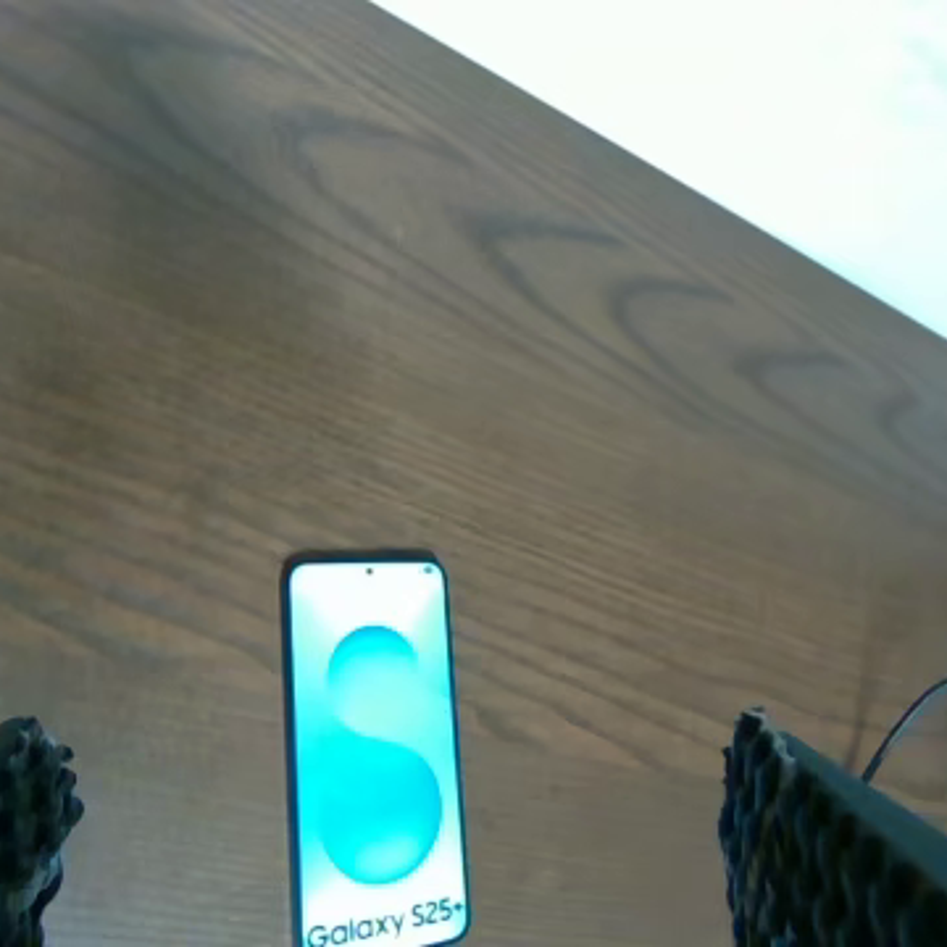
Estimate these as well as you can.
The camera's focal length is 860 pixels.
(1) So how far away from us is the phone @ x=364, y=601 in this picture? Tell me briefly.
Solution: That's 358 mm.
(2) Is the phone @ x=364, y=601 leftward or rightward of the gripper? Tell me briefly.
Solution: Left, as far as I can tell.
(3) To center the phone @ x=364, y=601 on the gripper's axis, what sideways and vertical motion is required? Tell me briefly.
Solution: Move 17 mm to the left and 133 mm down.
